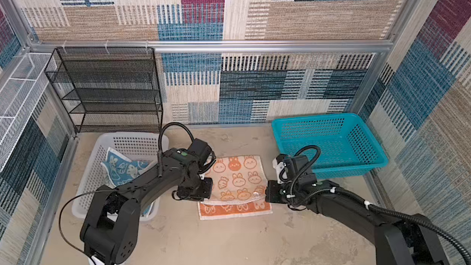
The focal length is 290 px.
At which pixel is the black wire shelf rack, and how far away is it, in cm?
(105, 89), 112.3 cm
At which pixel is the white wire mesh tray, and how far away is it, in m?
(28, 78), 0.904 m
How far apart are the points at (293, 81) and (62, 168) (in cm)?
98.2
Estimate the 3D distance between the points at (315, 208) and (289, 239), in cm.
29.2
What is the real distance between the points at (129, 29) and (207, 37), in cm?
25.4
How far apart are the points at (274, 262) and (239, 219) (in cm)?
17.0
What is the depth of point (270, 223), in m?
0.951
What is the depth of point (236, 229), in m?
0.949
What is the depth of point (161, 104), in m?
1.131
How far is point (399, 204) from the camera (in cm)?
96.3
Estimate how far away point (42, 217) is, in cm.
102.5
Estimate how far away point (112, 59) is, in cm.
101.1
